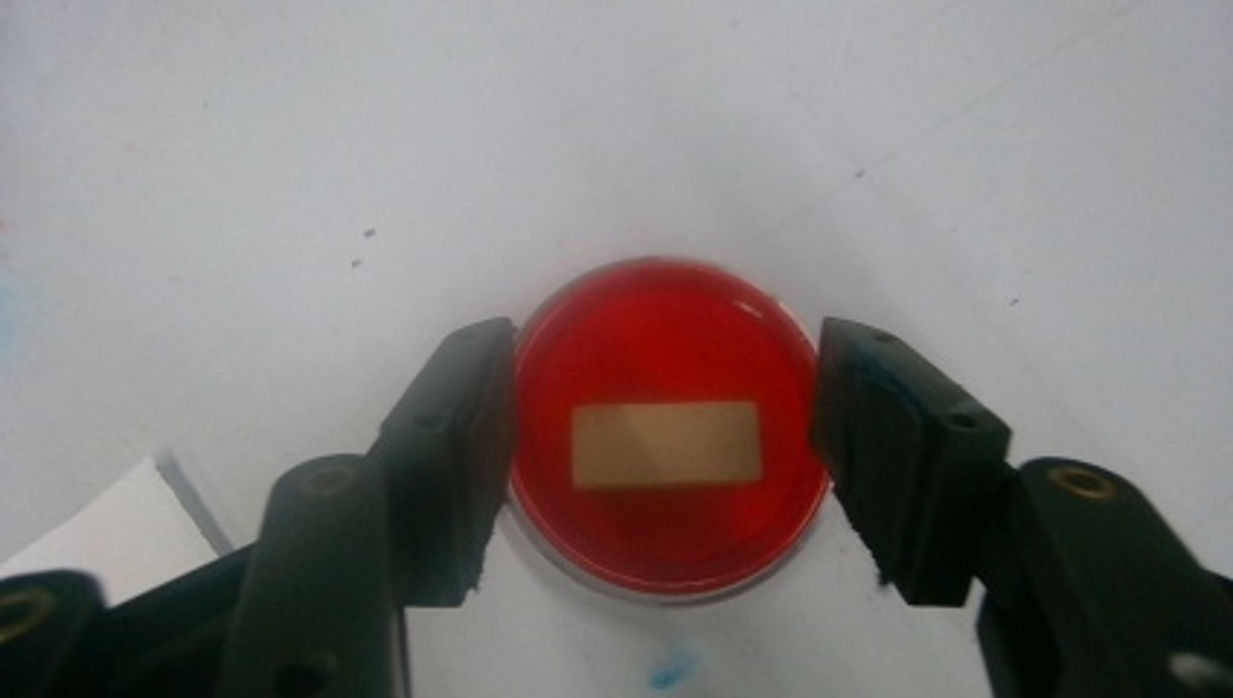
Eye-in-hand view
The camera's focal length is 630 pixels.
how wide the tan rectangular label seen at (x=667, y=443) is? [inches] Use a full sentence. The real width of the tan rectangular label seen at (x=667, y=443) is roughly 0.6 in.
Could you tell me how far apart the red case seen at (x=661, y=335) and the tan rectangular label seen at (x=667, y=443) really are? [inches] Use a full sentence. The 3D distance between the red case seen at (x=661, y=335) and the tan rectangular label seen at (x=667, y=443) comes to 1.5 in.
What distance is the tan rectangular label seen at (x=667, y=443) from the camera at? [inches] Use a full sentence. Along the camera's viewing axis, the tan rectangular label seen at (x=667, y=443) is 4.7 in out.
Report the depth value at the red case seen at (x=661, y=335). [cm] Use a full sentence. The red case seen at (x=661, y=335) lies at roughly 15.0 cm from the camera.
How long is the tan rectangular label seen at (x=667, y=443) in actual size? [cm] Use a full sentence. The physical length of the tan rectangular label seen at (x=667, y=443) comes to roughly 3.6 cm.
